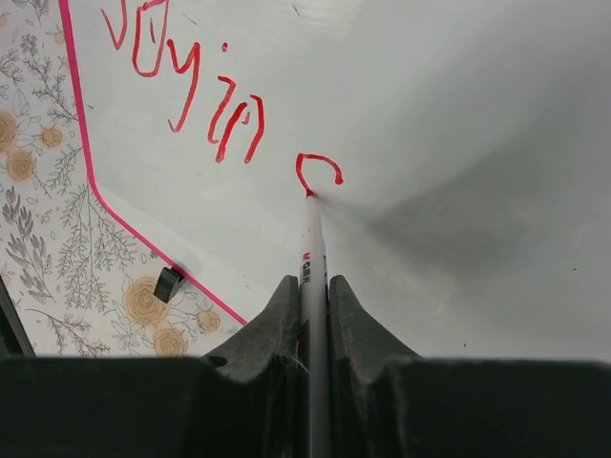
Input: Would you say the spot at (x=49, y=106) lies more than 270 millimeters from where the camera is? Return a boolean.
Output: True
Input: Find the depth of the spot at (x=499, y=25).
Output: 113 millimeters
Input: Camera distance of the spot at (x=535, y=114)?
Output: 120 millimeters
